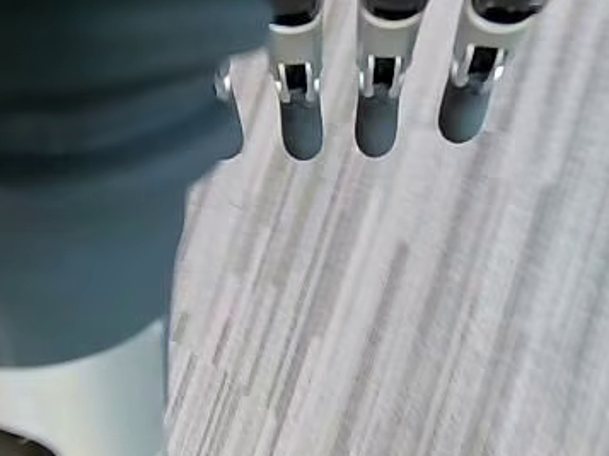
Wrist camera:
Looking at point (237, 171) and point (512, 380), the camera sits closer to point (512, 380).
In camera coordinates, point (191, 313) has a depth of 91.7cm.
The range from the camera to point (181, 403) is 87.2cm.
